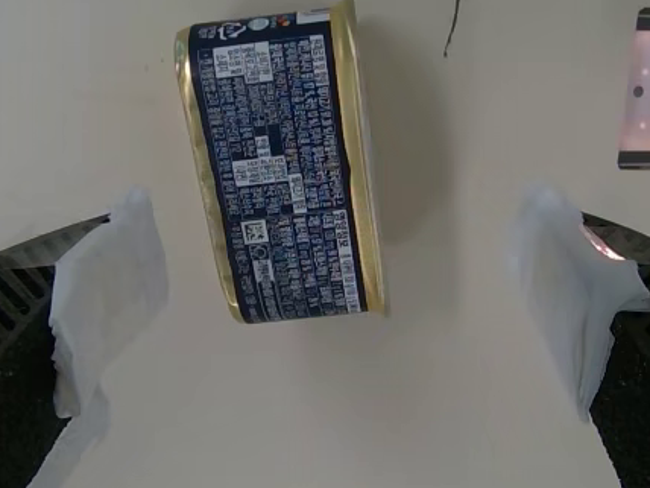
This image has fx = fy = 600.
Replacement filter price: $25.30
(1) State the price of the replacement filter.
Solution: The replacement filter costs $25.30.
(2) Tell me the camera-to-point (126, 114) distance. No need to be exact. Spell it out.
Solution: two hundred twenty millimetres
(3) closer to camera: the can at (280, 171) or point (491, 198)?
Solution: the can at (280, 171)
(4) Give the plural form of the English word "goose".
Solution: Geese
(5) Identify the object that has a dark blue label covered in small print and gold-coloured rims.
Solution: It is a food can lying on its side.
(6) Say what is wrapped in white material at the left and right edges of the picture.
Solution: The gripper's fingers
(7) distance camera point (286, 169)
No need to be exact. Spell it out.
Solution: one hundred seventy millimetres
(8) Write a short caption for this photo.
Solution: Labelled can between two wrapped gripper fingers
